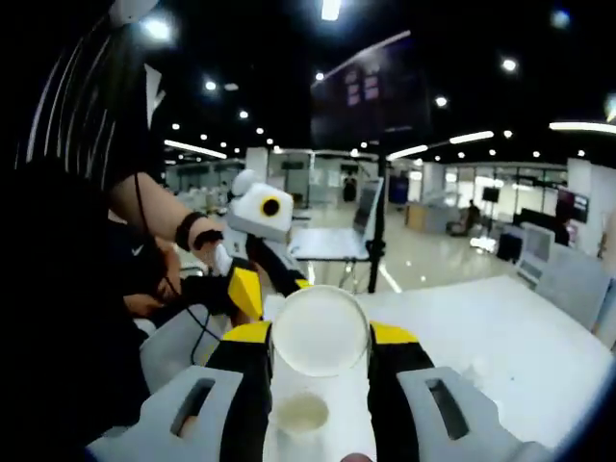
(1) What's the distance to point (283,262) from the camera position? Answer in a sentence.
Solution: Point (283,262) appears at a camera distance of 250 mm.
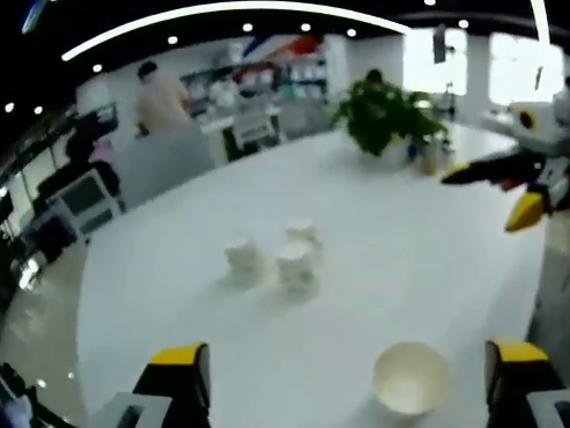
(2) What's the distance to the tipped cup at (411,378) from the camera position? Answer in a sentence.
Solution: The tipped cup at (411,378) appears at a camera distance of 154 mm.
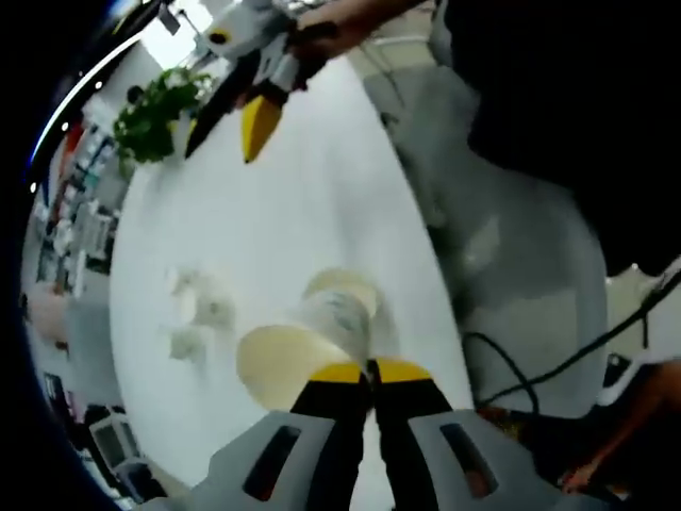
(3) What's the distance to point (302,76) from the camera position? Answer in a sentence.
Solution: Point (302,76) appears at a camera distance of 180 mm.
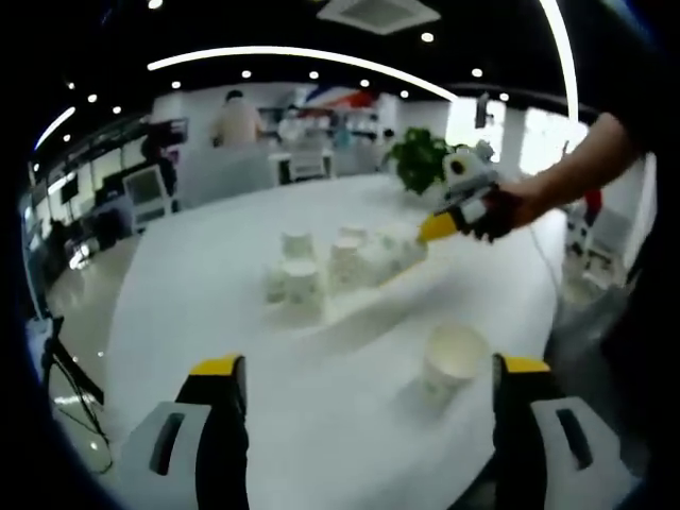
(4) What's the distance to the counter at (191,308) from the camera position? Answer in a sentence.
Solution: The counter at (191,308) appears at a camera distance of 310 mm.
